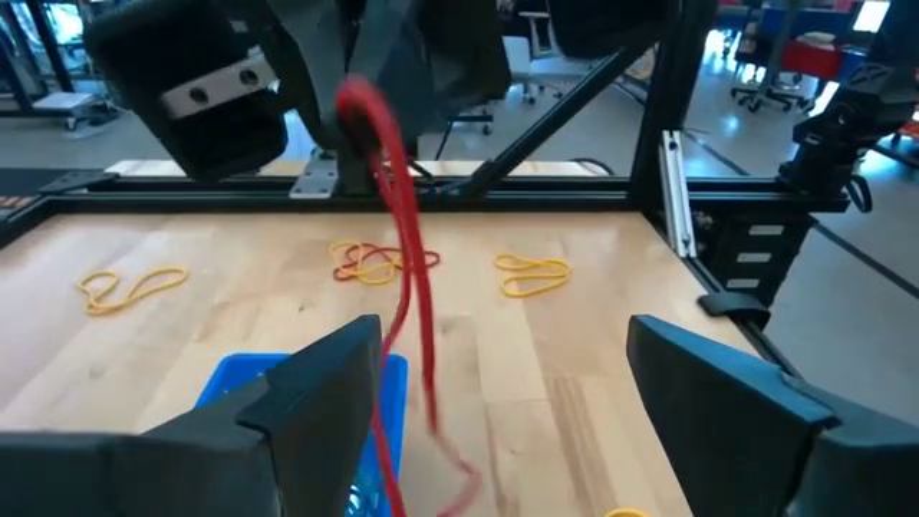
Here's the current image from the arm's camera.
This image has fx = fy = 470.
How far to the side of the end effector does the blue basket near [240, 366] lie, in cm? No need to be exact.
Left 14 cm

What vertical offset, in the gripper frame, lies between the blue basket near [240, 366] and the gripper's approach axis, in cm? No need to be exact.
Down 10 cm

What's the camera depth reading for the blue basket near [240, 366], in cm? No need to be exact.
28 cm

